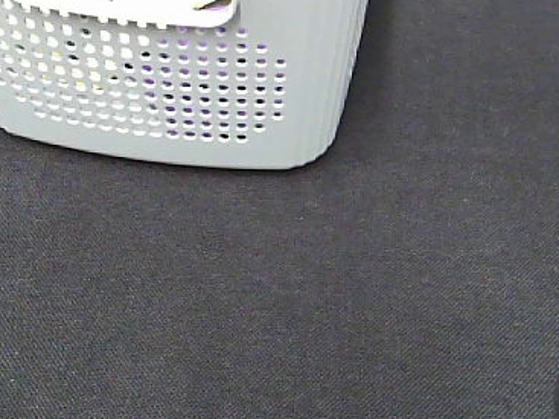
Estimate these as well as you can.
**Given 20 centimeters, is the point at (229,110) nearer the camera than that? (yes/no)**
no

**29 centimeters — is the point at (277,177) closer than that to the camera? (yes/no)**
no

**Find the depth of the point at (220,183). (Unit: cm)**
45.8 centimeters

